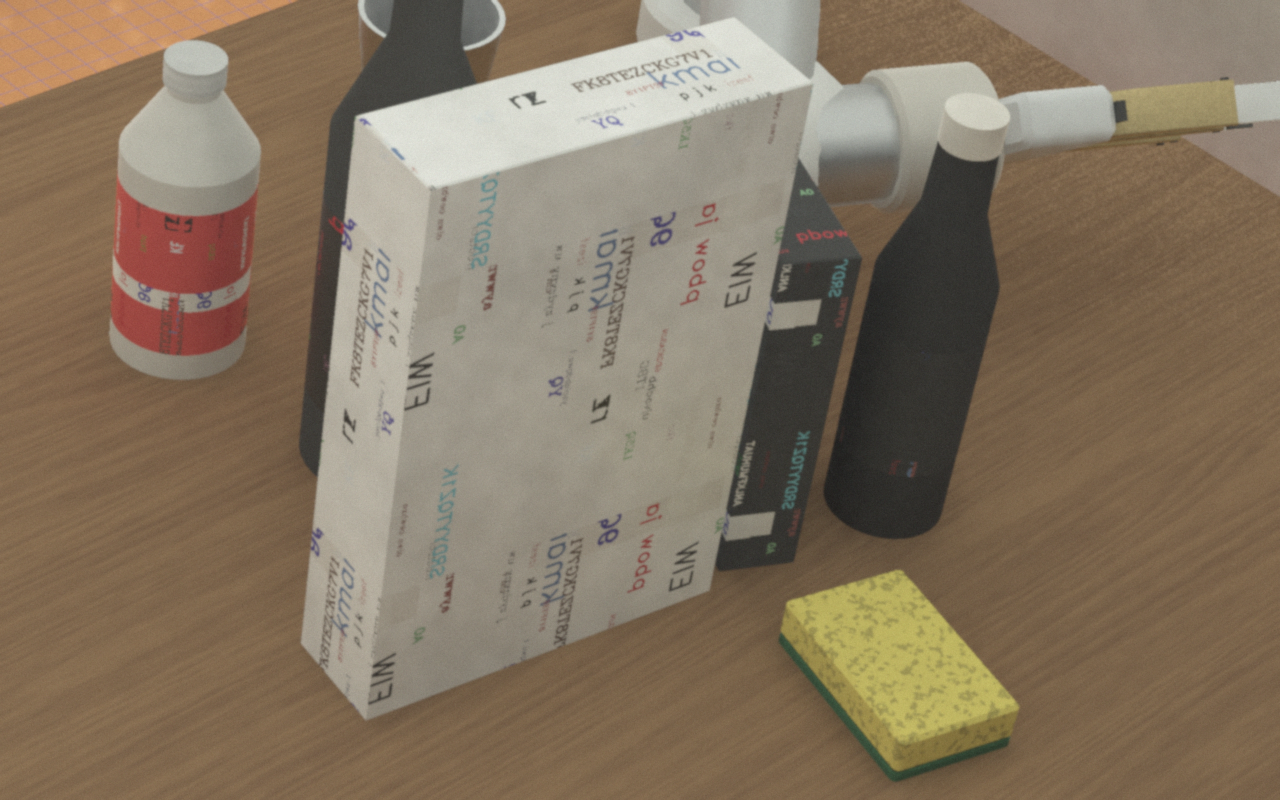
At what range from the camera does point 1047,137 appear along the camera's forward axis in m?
1.633

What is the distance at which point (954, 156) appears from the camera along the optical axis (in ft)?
4.785

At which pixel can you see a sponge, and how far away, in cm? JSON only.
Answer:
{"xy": [897, 675], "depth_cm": 145.9}

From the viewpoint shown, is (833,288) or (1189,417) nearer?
(833,288)

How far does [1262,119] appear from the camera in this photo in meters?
1.710

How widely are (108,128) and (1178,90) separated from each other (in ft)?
1.890

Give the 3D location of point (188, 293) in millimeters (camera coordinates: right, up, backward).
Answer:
(-219, 52, -1563)

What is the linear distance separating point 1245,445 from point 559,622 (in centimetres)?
41.6

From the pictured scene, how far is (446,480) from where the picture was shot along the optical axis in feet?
4.460

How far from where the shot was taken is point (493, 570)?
1.416 metres

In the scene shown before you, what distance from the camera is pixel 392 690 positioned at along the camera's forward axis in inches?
56.02

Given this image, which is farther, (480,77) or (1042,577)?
(480,77)

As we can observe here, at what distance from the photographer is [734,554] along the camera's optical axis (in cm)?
153.3

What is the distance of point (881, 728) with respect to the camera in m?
1.438

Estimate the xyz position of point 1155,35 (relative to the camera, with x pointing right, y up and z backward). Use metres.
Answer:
(0.319, 0.225, -1.991)

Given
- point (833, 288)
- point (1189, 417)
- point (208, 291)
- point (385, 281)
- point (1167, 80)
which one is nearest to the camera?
point (385, 281)

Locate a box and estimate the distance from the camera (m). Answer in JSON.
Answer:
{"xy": [543, 355], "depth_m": 1.349}

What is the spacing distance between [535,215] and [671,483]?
20.5 centimetres

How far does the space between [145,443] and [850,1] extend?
0.620 metres
